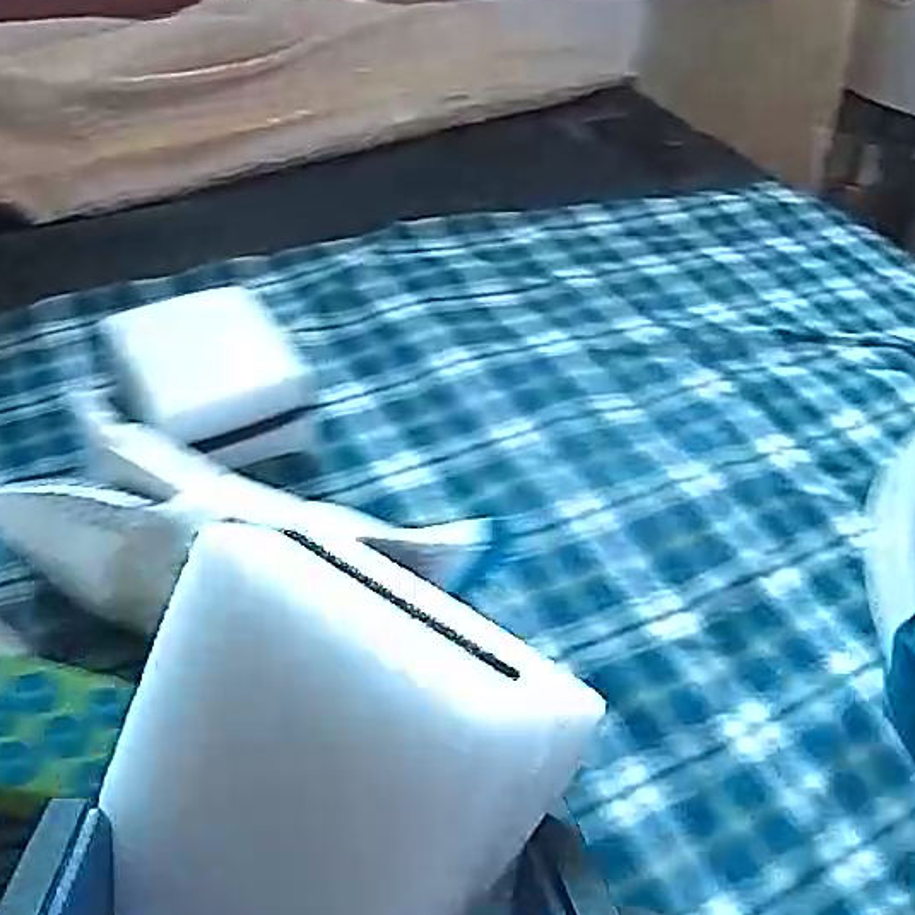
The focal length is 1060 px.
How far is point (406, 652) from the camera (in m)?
0.101
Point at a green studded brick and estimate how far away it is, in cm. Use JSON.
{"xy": [17, 732], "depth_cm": 20.2}
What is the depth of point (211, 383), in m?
0.286
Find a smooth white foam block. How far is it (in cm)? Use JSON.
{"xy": [341, 755], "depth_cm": 10.2}
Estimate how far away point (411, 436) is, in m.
0.315
